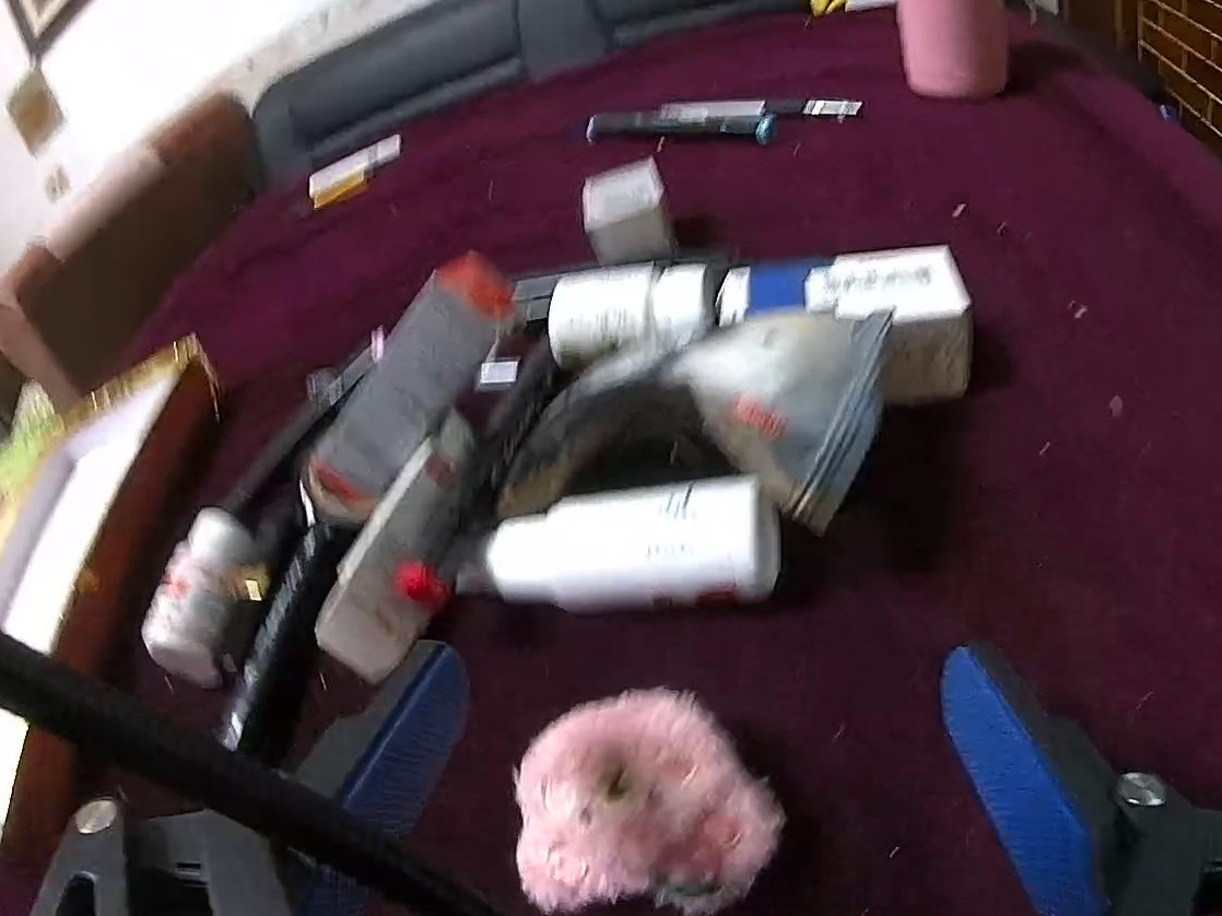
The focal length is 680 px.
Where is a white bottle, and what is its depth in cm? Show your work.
Position in the image: (633, 548)
Edges: (621, 491), (628, 608)
Size in the image = sqrt((628 - 621)^2 + (608 - 491)^2) = 117 px
True size ≈ 2.9 cm
Depth = focal length * true size / size in the image = 680 * 2.9 / 117 = 16.9 cm
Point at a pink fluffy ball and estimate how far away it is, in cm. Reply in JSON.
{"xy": [644, 805], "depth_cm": 12.1}
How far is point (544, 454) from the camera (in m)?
0.179
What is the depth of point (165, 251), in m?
1.163
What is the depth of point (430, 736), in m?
0.092
